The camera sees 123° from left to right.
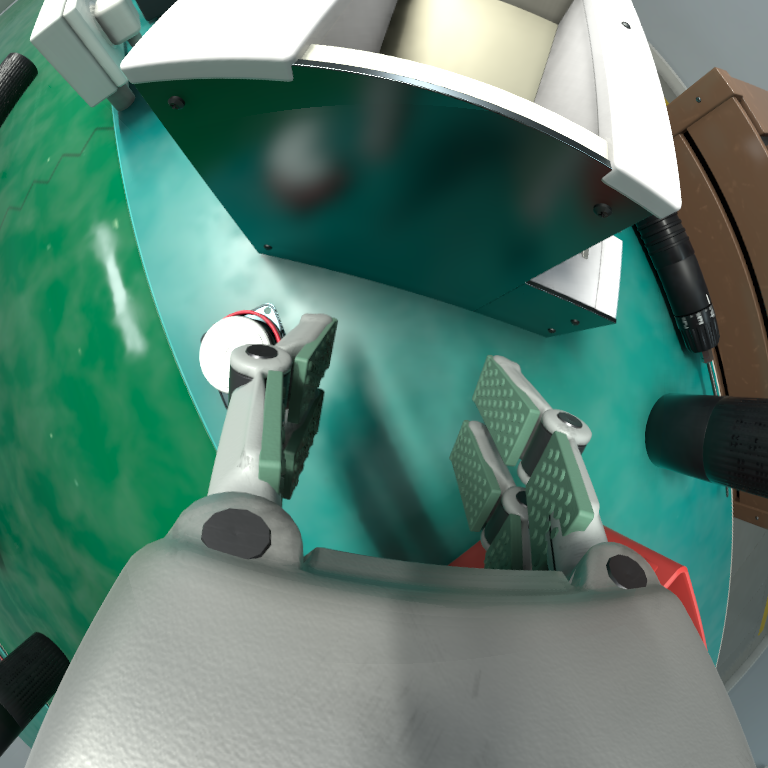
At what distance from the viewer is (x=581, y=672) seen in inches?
0.96

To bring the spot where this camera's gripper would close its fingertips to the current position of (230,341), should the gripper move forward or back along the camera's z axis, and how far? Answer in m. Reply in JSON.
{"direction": "forward", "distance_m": 0.035}

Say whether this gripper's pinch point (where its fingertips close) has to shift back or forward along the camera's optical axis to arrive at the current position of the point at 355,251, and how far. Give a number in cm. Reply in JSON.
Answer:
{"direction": "forward", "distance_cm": 2.6}

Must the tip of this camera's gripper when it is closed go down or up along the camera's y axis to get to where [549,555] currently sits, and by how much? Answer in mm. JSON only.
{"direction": "down", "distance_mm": 23}

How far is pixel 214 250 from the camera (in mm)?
190

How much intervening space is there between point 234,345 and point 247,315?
35 millimetres

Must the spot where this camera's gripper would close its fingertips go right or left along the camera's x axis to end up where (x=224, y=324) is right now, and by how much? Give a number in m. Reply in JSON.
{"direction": "left", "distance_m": 0.085}

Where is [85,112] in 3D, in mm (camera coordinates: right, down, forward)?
(-276, -251, 175)

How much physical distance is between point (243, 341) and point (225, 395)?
0.044 m

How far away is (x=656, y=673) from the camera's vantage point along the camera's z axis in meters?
0.023

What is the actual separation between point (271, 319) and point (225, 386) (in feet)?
0.143

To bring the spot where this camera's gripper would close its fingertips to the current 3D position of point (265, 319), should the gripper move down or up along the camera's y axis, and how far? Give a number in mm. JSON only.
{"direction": "up", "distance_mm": 44}

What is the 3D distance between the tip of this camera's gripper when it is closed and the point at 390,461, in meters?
0.080

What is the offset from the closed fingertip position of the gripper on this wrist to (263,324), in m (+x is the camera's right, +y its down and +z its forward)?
(-0.073, -0.044, 0.061)

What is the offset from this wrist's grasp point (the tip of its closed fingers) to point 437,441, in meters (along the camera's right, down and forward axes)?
(0.025, 0.023, 0.075)

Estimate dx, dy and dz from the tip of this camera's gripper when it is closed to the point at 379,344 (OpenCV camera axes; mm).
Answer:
(-8, -33, 71)

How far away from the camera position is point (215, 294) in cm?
19.1

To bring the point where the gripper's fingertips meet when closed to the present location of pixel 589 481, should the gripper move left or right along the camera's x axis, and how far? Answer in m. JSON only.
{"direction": "right", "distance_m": 0.038}

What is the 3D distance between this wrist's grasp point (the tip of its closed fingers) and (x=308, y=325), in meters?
0.045

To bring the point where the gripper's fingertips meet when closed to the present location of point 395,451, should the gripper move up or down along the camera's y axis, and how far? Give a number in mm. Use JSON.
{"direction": "down", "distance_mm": 28}
